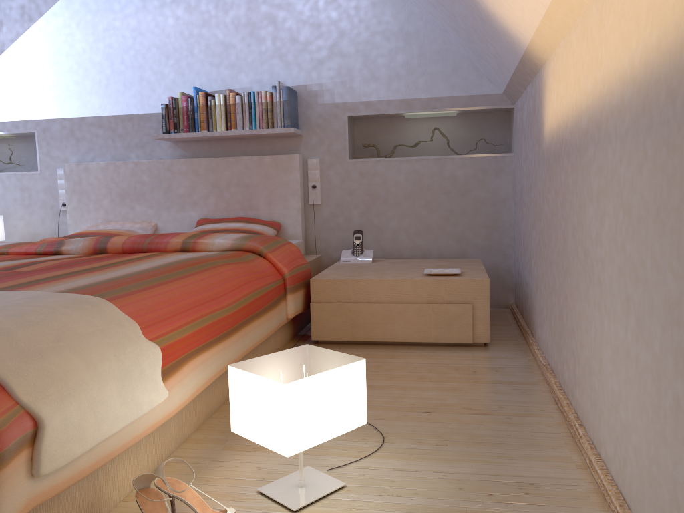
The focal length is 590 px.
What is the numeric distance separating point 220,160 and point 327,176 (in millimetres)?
693

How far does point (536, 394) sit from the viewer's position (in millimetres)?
2144

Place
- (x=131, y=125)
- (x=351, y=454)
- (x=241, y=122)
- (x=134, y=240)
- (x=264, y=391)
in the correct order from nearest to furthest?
(x=264, y=391), (x=351, y=454), (x=134, y=240), (x=241, y=122), (x=131, y=125)

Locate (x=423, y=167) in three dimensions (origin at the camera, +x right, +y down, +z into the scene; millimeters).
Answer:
(508, -549, 3677)

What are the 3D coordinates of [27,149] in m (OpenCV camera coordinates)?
(-2.38, -0.81, 4.49)

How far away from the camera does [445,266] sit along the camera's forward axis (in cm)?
323

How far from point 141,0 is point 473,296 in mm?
2908

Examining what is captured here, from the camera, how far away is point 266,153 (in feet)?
12.6

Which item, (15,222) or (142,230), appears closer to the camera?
(142,230)

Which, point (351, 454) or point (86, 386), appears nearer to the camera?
point (86, 386)

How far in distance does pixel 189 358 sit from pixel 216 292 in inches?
14.8

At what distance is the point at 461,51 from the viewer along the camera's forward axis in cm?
353

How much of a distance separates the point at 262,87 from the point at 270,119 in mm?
321

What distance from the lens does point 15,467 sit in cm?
103

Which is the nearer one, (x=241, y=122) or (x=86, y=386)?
(x=86, y=386)

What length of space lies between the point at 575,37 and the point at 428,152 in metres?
2.16

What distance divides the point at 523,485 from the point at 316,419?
564 millimetres

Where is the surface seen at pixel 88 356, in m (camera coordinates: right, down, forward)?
(-0.55, 0.22, 1.29)

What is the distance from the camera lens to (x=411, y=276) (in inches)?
114

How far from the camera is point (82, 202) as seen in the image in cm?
401

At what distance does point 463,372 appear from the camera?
2426 mm

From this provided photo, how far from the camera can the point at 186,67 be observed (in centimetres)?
388

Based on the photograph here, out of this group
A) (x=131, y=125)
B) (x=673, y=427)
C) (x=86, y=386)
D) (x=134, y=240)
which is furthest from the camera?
(x=131, y=125)
